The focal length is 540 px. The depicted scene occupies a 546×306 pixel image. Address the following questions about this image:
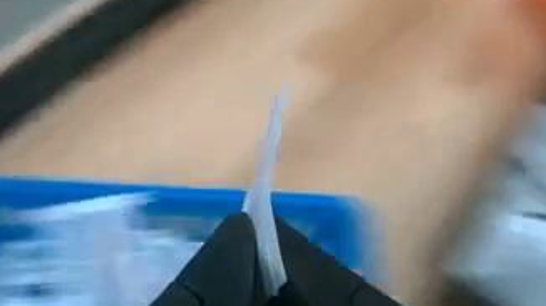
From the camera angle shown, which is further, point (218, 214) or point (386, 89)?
point (386, 89)

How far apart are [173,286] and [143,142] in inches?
7.79

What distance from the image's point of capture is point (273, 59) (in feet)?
0.990

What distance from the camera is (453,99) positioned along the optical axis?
30.3cm

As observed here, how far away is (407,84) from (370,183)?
68 millimetres

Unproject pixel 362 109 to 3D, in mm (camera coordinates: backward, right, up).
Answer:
(-292, 46, 23)

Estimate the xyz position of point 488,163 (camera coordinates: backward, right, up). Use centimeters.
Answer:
(-28.4, 10.6, -0.5)

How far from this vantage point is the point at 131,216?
7.16 inches

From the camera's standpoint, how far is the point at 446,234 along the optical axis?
0.260m

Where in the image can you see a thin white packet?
(268,159)

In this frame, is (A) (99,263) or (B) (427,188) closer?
(A) (99,263)

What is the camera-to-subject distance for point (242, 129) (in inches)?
10.82

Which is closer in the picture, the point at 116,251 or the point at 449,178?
the point at 116,251

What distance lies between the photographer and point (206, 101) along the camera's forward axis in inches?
11.05

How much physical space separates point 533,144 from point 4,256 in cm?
23.7

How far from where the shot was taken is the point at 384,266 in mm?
247

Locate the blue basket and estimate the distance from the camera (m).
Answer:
(103, 266), 0.176 m

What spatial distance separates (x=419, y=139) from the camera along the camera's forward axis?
28.6 cm

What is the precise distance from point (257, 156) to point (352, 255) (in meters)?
0.092
